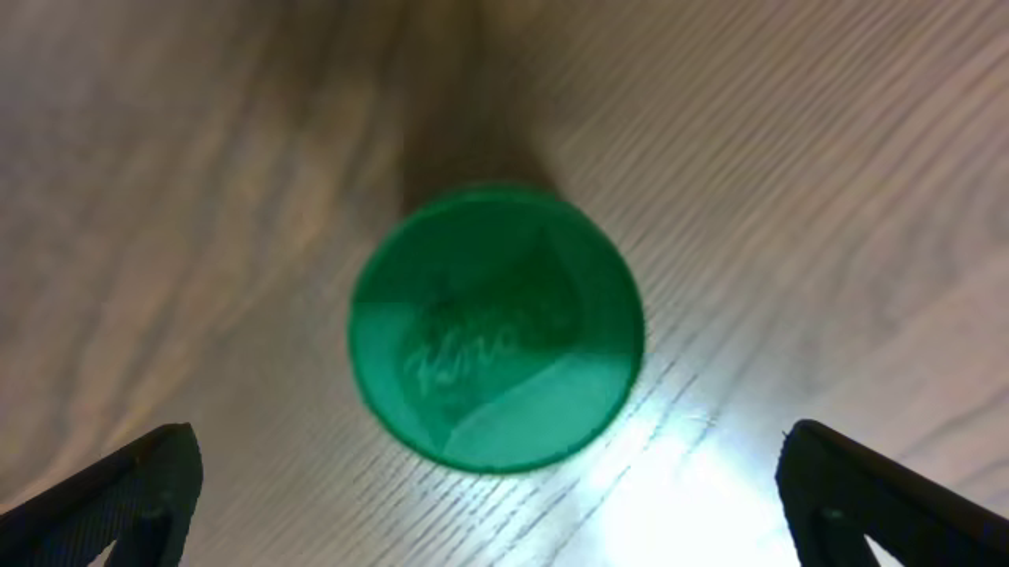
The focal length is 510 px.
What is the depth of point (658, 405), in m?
0.203
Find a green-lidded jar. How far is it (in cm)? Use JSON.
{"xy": [495, 333], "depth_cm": 11.0}
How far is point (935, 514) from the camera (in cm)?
6.2
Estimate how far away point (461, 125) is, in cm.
18.1
